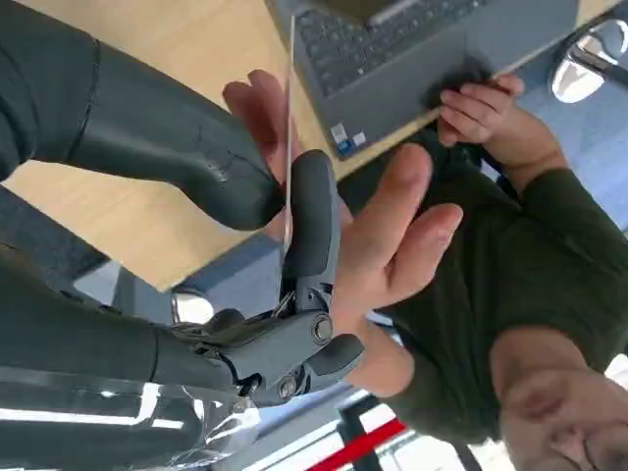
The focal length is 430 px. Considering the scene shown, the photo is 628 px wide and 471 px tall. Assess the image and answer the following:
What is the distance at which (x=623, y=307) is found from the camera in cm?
62.2

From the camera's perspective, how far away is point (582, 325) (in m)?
0.620

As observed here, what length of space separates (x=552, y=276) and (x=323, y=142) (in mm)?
401

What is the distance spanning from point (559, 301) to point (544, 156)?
0.253m

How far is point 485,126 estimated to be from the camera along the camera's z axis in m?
0.621

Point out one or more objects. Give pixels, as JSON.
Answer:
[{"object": "card", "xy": [289, 137]}]

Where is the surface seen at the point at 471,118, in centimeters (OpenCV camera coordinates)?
(22.3, -16.7, 61.8)

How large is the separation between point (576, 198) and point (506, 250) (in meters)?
0.134

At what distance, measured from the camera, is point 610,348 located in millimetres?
613

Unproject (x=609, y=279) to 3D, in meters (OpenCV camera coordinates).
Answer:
(0.428, 0.063, 0.635)

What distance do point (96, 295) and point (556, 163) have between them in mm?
1566

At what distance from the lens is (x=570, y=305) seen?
63.2 cm

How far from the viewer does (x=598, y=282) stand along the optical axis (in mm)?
637

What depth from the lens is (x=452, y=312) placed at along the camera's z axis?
2.357ft

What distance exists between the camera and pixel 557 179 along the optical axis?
2.373 feet
